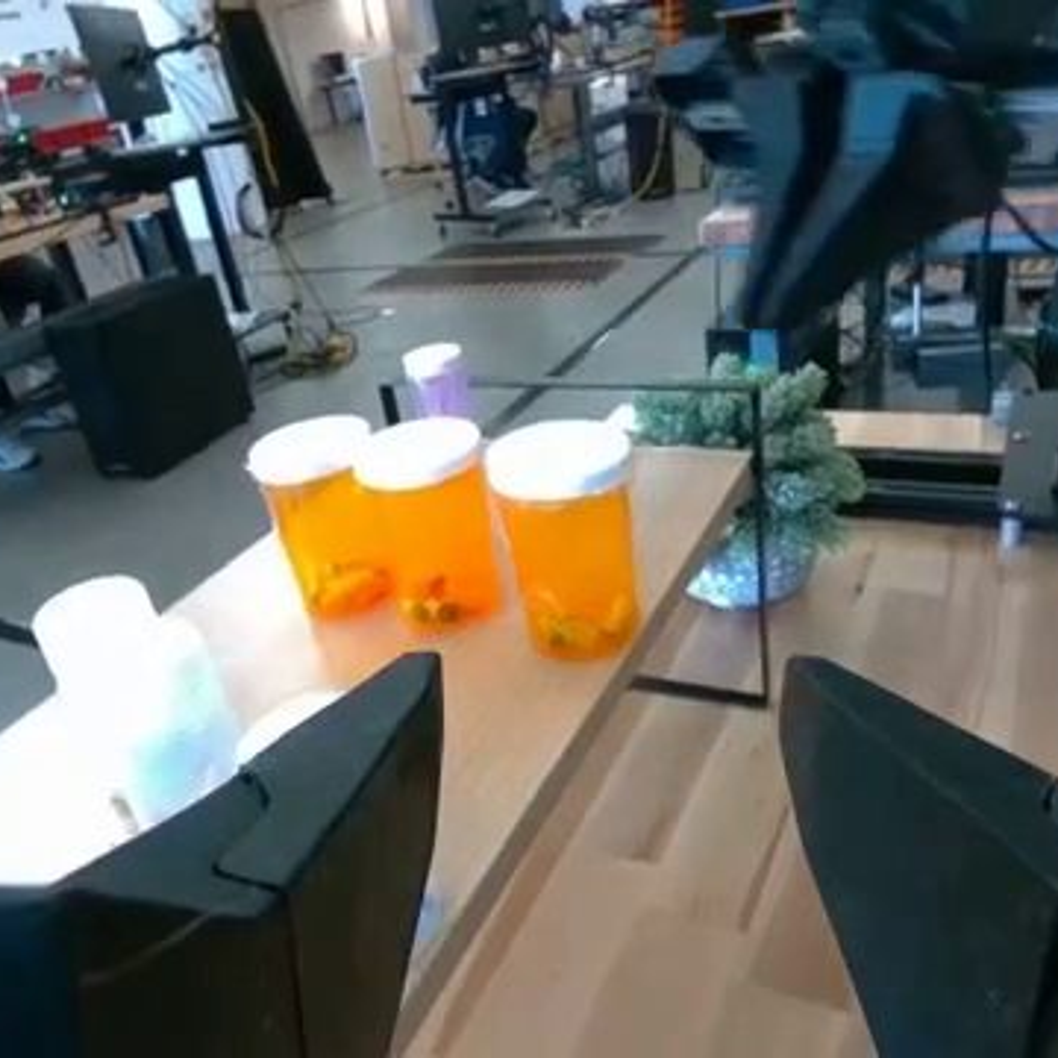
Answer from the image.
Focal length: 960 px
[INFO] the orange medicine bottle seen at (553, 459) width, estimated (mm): 39
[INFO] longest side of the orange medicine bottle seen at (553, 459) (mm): 79
